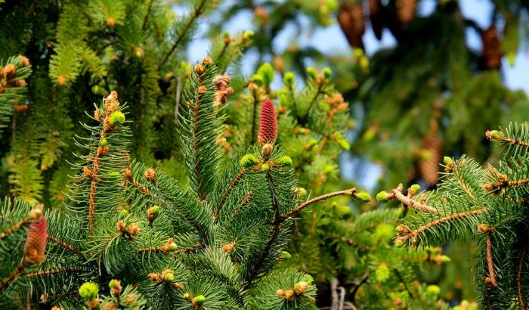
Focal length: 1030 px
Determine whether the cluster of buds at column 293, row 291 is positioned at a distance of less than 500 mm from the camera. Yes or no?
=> No.
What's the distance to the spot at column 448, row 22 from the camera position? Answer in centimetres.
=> 281.4 cm or so.
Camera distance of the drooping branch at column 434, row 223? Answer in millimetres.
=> I'd estimate 1021 mm.
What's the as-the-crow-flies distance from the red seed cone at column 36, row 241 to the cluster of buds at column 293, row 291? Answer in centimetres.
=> Close to 24.2 cm.
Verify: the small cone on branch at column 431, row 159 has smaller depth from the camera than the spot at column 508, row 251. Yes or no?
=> No.
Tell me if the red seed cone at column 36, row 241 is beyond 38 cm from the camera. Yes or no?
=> Yes.
